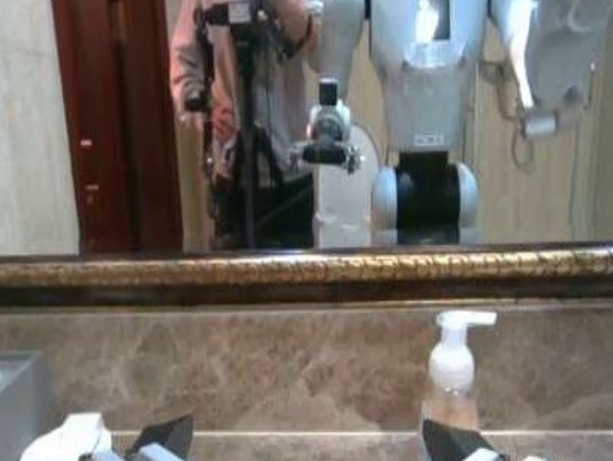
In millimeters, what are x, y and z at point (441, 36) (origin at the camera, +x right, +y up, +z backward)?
(232, 249, -859)

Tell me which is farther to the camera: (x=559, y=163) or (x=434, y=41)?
(x=559, y=163)

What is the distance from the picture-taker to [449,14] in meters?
0.860

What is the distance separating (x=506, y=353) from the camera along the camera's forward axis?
1.405 feet

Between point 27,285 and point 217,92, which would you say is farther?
point 217,92

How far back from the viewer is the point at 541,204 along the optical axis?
1983 millimetres

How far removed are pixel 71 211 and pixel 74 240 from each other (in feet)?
0.126

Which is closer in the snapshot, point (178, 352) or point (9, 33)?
point (178, 352)

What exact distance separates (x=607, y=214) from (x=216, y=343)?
6.440 ft

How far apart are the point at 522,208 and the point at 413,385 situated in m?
1.746

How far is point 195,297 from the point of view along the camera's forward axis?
0.435 m

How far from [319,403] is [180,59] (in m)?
0.914

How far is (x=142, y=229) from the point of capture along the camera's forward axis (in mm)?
1437

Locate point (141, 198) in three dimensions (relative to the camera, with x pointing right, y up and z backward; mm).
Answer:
(-495, 72, -1426)

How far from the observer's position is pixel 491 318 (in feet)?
1.142

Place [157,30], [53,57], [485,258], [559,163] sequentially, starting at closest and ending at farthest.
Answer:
[485,258]
[53,57]
[157,30]
[559,163]

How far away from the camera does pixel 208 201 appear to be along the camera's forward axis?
4.004ft

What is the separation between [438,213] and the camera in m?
0.904

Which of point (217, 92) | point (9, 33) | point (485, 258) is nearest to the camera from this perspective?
point (485, 258)

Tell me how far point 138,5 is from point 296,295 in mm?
1154

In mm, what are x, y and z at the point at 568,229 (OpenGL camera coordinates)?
(1053, -1, -1985)

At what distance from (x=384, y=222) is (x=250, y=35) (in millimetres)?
469

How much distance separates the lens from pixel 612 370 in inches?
16.77
